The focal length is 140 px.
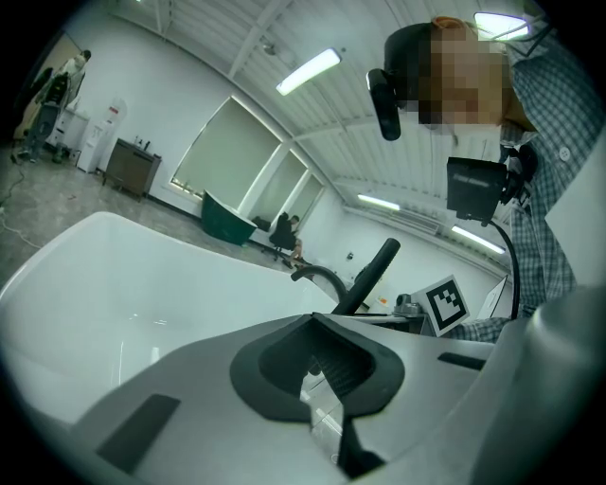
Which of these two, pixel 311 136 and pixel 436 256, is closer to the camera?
pixel 311 136

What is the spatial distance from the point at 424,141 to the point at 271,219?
147.20 inches

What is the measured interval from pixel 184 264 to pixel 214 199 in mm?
2082

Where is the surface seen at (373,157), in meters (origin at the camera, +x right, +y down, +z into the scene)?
(1.382, -1.749, 2.601)

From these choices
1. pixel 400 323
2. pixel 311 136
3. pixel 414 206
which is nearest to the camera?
pixel 400 323

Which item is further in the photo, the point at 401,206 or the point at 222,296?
the point at 401,206

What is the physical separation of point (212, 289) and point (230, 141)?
3.248 meters

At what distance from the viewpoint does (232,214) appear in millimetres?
2463

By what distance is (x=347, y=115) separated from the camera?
193.5 cm

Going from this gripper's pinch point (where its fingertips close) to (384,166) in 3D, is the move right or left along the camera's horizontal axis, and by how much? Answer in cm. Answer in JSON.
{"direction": "right", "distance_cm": 163.5}

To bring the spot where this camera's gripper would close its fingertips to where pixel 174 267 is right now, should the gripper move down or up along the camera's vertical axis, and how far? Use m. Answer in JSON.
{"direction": "down", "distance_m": 0.080}

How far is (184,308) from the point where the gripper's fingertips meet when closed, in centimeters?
91.4

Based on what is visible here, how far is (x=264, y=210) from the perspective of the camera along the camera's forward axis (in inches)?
143.57

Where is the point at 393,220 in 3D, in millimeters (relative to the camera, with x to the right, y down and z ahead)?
(2559, -618, 3877)

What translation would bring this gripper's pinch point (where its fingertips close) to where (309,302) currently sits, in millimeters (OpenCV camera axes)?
(7, 532, 1179)

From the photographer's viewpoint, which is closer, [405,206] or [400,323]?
[400,323]

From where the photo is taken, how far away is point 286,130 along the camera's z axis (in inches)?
111.58

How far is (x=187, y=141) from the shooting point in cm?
198.2

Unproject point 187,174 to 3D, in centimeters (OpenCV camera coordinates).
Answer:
(-249.1, -137.0, 228.4)

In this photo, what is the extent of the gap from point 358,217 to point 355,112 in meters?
3.505

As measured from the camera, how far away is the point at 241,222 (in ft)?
8.721

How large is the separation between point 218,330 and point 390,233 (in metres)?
4.668

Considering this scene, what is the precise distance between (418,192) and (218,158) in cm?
442.3

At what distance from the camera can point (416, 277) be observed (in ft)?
10.862

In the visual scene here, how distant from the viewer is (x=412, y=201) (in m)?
2.692

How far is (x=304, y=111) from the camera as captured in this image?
7.456 feet

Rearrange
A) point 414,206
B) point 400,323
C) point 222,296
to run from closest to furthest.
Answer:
point 400,323, point 222,296, point 414,206
